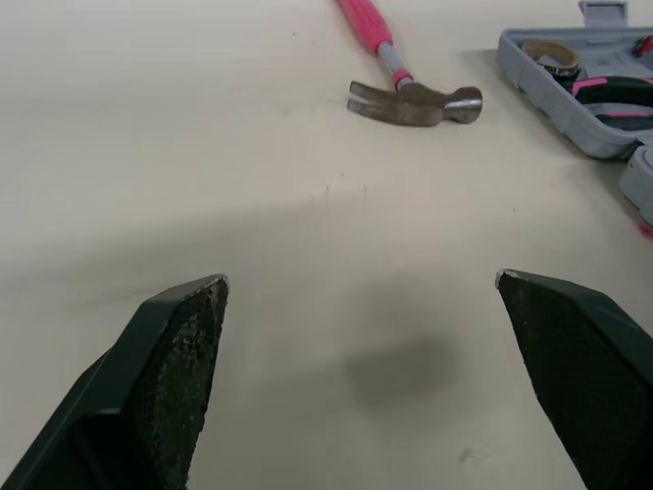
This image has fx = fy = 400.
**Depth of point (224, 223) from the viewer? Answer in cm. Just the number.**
15.1

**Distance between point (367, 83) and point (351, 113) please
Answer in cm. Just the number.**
3.4

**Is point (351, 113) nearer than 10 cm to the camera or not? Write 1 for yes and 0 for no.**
0

